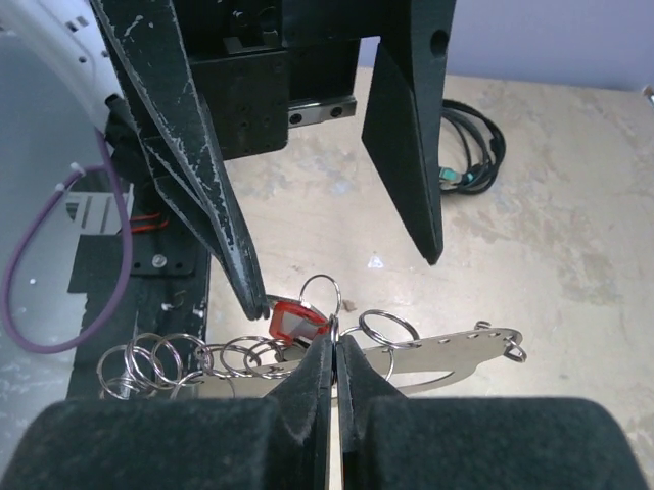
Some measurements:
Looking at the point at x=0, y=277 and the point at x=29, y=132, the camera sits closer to the point at x=0, y=277.
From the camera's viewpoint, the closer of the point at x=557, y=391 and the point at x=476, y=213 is the point at x=557, y=391.
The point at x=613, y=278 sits 0.534 meters from the camera.
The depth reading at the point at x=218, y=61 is 0.158 meters.
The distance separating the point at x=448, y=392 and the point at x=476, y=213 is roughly 0.232 meters.
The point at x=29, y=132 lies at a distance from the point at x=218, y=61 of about 0.477 meters.
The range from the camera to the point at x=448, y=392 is 0.436 meters.
